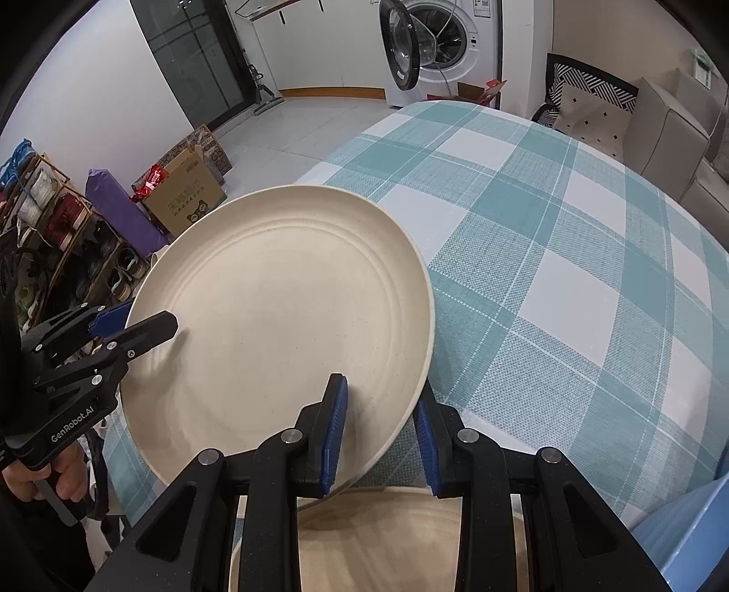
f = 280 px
Input: Say whether the cardboard box near (182, 195) sits closer to the lens than the large cream plate near (283, 328) does. Answer yes or no.
Output: No.
Input: Seen from the camera, which is farther off, the surface at (604, 281) or the surface at (397, 159)?
Output: The surface at (397, 159).
Input: I need to know: is the surface at (487, 367) over 26 cm from the camera? Answer yes or no.
Output: No.
Input: What's the extra depth of the table near (569, 283) beyond the surface at (351, 349)? Measure in cm. No need to be exact.
Output: 4 cm.
Input: Find the distance between the surface at (502, 254) and the camera. Measure in cm. No need to be exact.
Output: 20 cm.
Input: Tell me how far into the scene the surface at (527, 313) sits, measured from the camera. Measure in cm. No need to be exact.
Output: 17 cm.
Input: Distance of the surface at (597, 444) from the lens? Measure in cm. No need to be exact.
Output: 12 cm.
